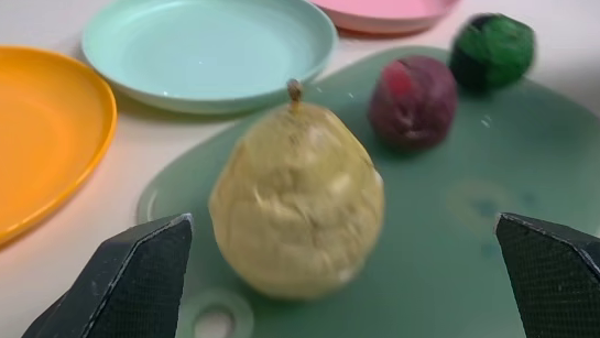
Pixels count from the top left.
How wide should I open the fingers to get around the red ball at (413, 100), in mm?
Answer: roughly 48 mm
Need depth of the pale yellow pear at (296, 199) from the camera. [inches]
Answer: roughly 6.1 in
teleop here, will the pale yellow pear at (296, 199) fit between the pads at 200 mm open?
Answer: yes
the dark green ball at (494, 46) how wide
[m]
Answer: roughly 0.054 m
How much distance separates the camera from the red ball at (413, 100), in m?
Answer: roughly 0.245 m
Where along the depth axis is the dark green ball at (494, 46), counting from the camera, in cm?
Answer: roughly 29.4 cm
